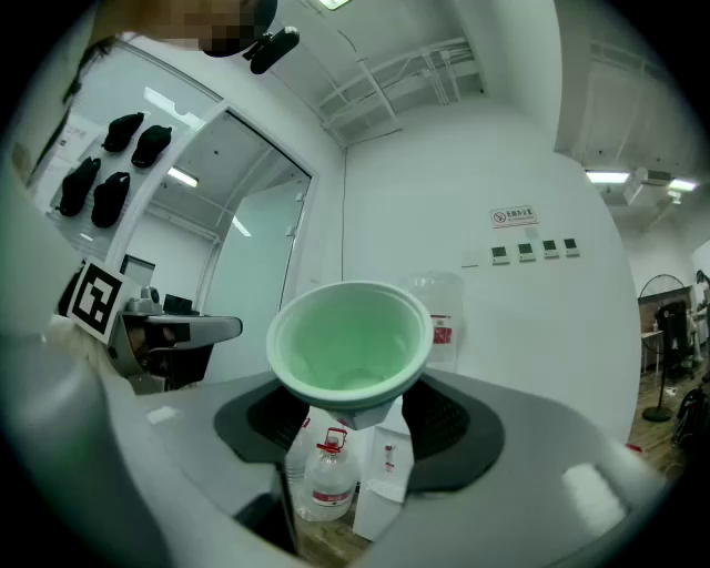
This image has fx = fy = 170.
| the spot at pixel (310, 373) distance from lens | 9.7 centimetres |
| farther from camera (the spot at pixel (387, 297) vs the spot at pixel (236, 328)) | the spot at pixel (236, 328) |
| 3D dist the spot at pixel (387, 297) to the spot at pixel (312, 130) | 205.2 centimetres |
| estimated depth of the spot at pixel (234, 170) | 217.5 centimetres |
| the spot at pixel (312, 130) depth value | 133.5 centimetres |
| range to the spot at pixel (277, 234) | 117.5 centimetres |
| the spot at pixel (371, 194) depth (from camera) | 126.2 centimetres |
